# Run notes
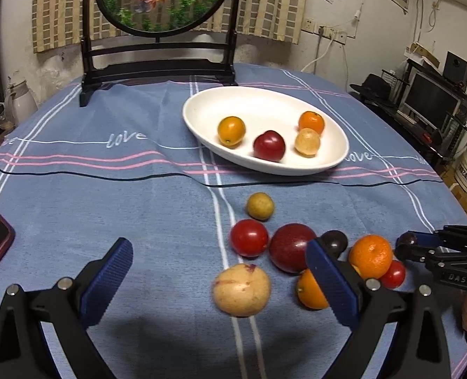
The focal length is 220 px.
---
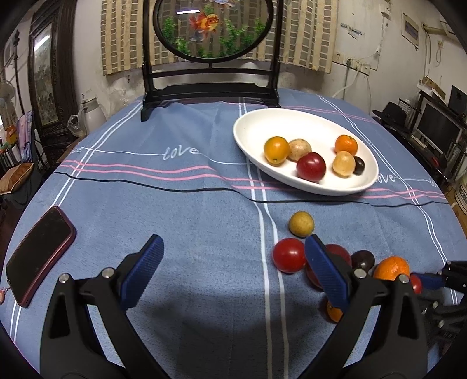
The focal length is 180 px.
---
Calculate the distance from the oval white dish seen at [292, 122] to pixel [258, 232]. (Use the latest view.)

26.9 cm

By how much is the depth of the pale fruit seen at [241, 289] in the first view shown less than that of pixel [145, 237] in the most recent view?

3.3 cm

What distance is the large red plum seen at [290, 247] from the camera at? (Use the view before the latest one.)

15.5 cm

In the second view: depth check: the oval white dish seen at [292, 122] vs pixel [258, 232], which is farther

The oval white dish seen at [292, 122]

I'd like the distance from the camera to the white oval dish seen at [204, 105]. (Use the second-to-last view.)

33.5 cm

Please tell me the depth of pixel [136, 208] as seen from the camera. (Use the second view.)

18.9 cm

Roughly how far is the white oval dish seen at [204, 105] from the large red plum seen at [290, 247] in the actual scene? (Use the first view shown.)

27.3 cm

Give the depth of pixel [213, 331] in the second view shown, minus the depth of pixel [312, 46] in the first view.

-90.2 cm

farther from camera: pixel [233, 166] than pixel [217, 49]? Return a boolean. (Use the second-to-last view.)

False

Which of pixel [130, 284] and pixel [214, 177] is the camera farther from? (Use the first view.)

Pixel [214, 177]

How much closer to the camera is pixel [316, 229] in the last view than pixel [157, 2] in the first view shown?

12.1 cm

